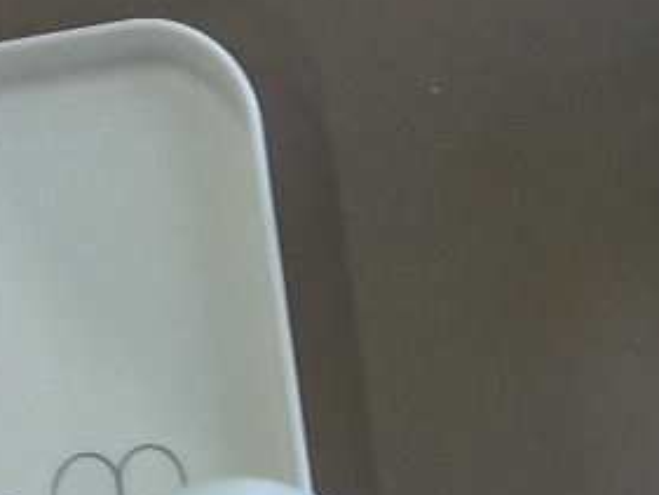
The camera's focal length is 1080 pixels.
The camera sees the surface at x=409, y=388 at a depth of 307 millimetres.
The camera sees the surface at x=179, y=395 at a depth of 318 millimetres.
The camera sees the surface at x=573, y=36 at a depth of 296 millimetres.
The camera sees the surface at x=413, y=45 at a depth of 305 millimetres.
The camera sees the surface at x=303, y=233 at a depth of 312 millimetres.
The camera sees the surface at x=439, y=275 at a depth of 305 millimetres.
